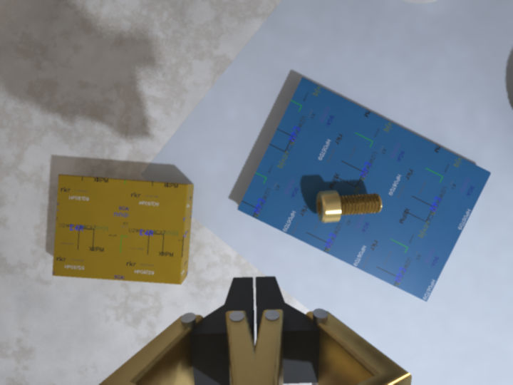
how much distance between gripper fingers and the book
15.8cm
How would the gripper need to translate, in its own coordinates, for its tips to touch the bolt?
right 7.0cm, up 1.1cm, forward 9.7cm
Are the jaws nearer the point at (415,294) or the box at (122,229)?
the box
